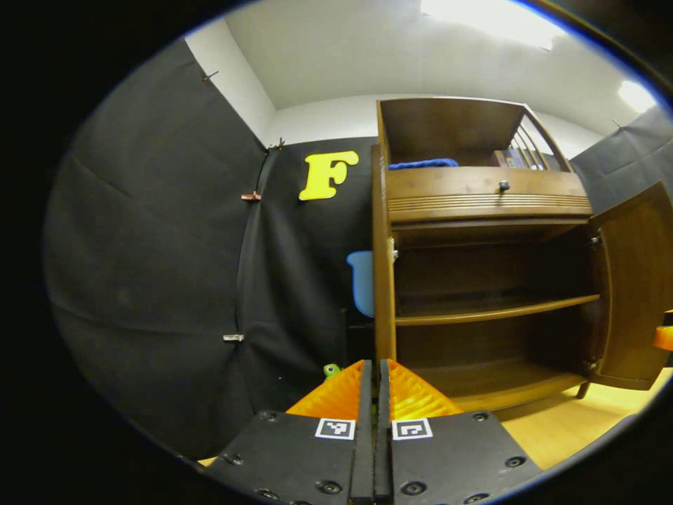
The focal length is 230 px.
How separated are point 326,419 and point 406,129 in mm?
1005

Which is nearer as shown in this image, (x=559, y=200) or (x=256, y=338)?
(x=559, y=200)

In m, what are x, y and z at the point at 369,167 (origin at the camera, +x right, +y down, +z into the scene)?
(0.148, -0.474, 1.027)

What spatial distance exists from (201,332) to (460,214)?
885 millimetres

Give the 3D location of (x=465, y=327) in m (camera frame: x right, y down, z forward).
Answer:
(0.453, 0.313, 0.669)

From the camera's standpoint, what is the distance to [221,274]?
80.8 cm

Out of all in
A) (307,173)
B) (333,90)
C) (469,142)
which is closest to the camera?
(469,142)

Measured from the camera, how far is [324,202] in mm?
1018

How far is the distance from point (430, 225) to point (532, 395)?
608mm

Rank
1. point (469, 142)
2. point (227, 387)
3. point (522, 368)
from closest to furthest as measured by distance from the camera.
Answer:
1. point (522, 368)
2. point (227, 387)
3. point (469, 142)

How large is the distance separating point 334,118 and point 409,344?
2.015 metres

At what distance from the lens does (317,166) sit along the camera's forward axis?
3.551 ft

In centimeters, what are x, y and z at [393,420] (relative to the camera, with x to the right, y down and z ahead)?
(1.8, 7.2, 6.0)

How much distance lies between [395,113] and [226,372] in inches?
51.70

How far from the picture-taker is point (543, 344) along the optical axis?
1.647 ft

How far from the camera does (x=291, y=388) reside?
838 mm

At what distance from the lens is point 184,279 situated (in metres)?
0.627

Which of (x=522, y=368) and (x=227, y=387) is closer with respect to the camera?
(x=522, y=368)

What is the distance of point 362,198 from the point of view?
3.233ft

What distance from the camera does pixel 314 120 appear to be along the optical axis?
1754 mm

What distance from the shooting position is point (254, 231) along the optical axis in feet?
3.256

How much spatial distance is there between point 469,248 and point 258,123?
2089mm

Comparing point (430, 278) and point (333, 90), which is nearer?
point (430, 278)
